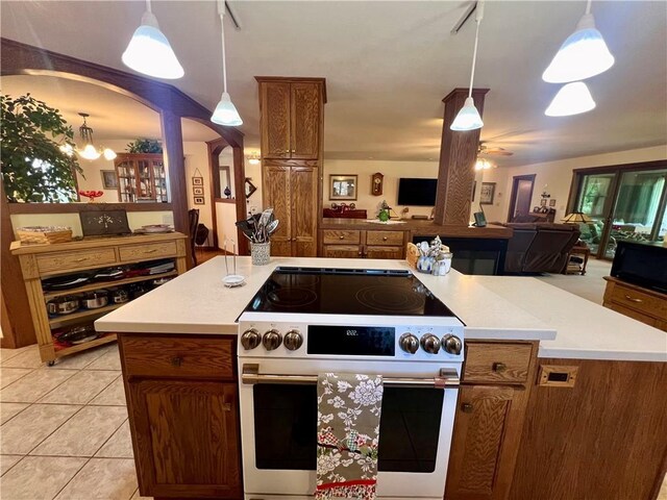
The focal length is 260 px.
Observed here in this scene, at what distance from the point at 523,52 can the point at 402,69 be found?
2.78 ft

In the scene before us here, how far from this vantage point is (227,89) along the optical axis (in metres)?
2.68

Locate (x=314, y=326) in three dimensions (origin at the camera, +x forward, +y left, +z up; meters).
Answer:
(0.90, 0.07, -0.26)

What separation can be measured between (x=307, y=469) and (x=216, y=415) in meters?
0.41

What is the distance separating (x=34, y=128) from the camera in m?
2.03

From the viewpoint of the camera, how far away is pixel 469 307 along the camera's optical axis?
41.9 inches

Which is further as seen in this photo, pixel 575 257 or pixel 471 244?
pixel 575 257

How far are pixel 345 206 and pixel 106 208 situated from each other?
5938mm

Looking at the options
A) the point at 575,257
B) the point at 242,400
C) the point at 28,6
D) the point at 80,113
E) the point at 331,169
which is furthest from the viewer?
the point at 331,169

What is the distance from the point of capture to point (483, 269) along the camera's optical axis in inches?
111

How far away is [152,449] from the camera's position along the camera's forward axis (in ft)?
3.35

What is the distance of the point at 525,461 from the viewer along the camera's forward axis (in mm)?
1055

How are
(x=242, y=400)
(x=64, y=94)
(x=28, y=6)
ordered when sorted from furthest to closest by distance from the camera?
(x=64, y=94) > (x=28, y=6) > (x=242, y=400)

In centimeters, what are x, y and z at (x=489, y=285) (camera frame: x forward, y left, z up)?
(145, -86, -20)

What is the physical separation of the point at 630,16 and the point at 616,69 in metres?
0.84

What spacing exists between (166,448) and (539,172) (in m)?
9.67

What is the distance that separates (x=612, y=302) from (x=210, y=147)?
20.7 feet

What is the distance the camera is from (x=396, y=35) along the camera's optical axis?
1729mm

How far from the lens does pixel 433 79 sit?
92.7 inches

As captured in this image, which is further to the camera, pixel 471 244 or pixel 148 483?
pixel 471 244

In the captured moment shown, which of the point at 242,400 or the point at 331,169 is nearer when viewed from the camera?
the point at 242,400

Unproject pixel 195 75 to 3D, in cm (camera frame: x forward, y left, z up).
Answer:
(237, 124, 157)

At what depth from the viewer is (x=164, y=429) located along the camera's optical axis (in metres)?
1.01
